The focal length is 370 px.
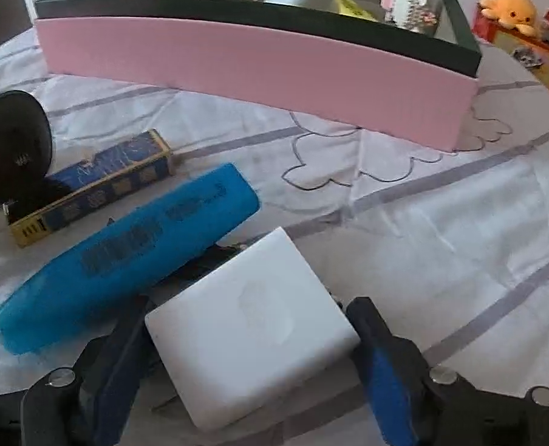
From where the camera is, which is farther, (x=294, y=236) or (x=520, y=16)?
(x=520, y=16)

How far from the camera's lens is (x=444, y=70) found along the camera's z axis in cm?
15.3

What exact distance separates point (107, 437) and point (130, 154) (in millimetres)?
118

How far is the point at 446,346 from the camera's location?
11.4 centimetres

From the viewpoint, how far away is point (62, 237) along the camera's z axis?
0.445ft

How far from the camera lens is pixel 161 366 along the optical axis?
0.107 metres

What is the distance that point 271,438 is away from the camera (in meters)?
0.095

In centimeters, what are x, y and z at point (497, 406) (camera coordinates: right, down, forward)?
(5.2, 4.3, 6.8)

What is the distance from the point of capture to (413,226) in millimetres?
148

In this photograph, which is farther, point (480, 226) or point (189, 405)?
point (480, 226)

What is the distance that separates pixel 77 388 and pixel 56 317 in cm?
4.0

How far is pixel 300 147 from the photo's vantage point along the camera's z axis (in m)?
0.177

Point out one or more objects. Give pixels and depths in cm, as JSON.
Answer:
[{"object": "pink box", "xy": [256, 61], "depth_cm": 18.1}, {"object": "white charger", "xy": [249, 329], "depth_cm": 9.3}]

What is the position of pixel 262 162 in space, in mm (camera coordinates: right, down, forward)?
(-6, -27, 169)

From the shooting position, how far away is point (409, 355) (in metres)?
0.086

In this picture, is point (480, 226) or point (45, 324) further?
point (480, 226)

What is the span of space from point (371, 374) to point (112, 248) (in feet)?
0.281

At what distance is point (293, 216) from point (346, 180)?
33 millimetres
